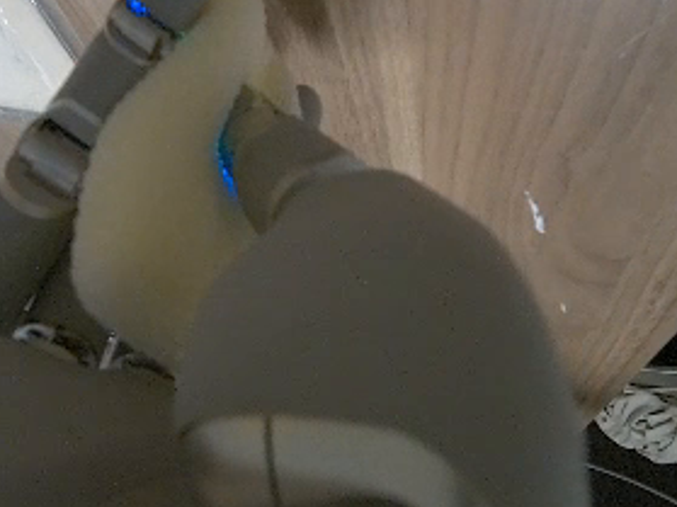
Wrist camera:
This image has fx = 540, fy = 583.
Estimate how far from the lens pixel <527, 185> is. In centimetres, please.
20.7 cm.
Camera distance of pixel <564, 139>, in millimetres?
183 mm.
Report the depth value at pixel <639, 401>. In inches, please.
60.5 in.
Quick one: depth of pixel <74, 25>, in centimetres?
19.6 cm.
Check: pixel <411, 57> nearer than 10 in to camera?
Yep.
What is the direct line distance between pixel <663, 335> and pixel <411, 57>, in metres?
0.191 m.
